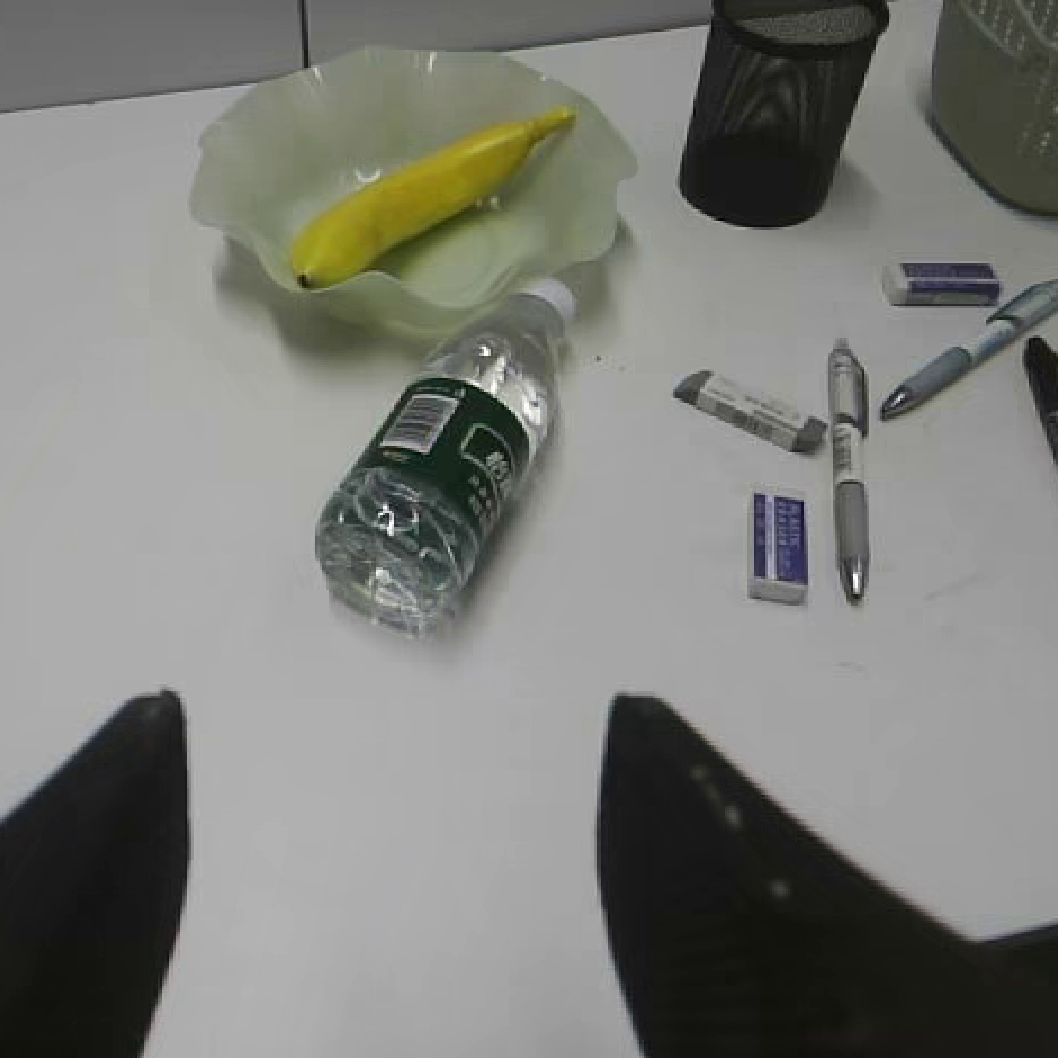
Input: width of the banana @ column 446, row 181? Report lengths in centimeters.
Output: Around 3.1 centimeters, I'd say.
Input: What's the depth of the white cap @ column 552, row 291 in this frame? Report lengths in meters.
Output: About 0.483 meters.
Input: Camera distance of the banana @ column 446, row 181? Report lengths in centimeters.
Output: 54.9 centimeters from the camera.
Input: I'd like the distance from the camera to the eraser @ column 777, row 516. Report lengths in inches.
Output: 17.1 inches, roughly.
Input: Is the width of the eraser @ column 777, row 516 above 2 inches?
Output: No.
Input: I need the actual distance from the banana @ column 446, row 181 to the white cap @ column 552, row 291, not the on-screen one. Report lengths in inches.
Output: Around 4.0 inches, point to point.
